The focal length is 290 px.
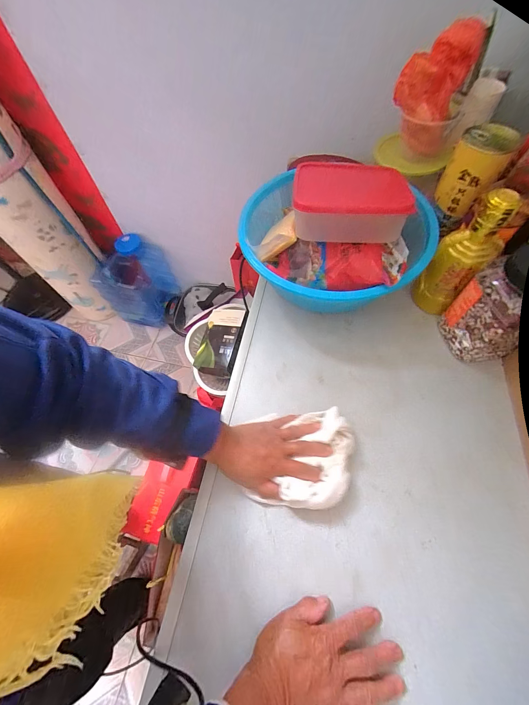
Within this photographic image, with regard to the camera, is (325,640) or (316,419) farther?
(316,419)

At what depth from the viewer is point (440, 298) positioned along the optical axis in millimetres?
500

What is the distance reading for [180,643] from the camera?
0.342m

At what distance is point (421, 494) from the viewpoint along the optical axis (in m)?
0.401

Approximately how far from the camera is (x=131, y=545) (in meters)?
0.988

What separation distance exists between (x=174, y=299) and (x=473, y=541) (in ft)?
4.505

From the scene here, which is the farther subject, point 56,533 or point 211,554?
point 211,554

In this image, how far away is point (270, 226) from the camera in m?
0.625

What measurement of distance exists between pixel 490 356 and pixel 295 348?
320 mm

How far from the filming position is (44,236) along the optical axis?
1063mm

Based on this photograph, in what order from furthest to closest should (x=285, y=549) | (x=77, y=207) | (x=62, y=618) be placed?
1. (x=77, y=207)
2. (x=285, y=549)
3. (x=62, y=618)

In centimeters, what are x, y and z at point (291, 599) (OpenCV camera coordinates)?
(3.3, 30.9, 35.8)

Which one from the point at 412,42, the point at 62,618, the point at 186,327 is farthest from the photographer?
the point at 186,327

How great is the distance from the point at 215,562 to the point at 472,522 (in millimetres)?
346

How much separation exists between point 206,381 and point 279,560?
20.18 inches

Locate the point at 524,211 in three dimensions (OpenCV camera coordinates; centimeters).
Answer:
(39.6, -21.5, 43.7)

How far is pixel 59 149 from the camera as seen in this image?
96.8cm

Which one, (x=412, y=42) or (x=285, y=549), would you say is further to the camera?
(x=412, y=42)

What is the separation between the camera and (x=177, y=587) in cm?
37.1

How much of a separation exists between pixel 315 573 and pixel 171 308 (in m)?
1.282

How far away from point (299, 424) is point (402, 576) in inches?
8.83

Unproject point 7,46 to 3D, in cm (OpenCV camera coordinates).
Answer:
(-67.7, -80.7, 75.5)

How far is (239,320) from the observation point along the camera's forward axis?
0.785 m
